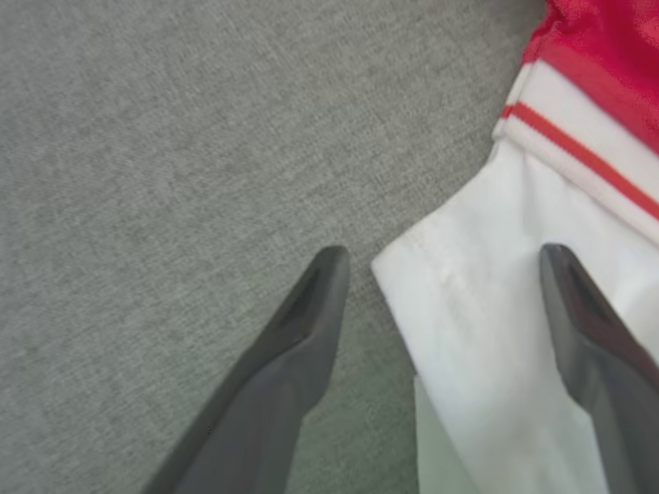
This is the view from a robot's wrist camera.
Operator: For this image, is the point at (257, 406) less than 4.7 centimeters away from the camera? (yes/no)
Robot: No
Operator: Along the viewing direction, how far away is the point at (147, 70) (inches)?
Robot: 5.4
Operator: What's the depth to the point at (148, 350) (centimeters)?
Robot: 13.0
